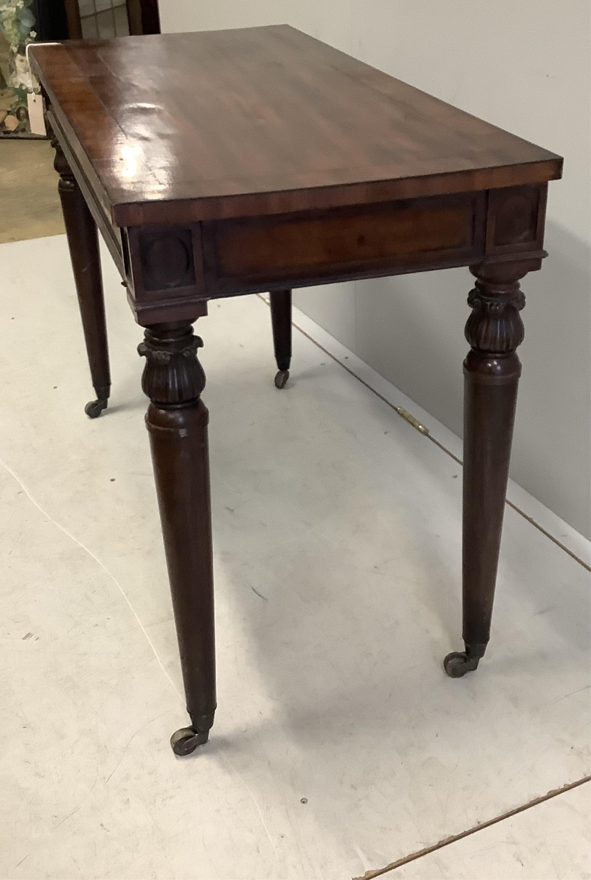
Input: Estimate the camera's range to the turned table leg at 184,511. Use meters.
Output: approximately 1.93 metres
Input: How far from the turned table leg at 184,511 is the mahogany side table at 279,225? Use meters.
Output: approximately 0.41 metres
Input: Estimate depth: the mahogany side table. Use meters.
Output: approximately 1.81 metres
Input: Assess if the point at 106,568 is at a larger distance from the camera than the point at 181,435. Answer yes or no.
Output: yes
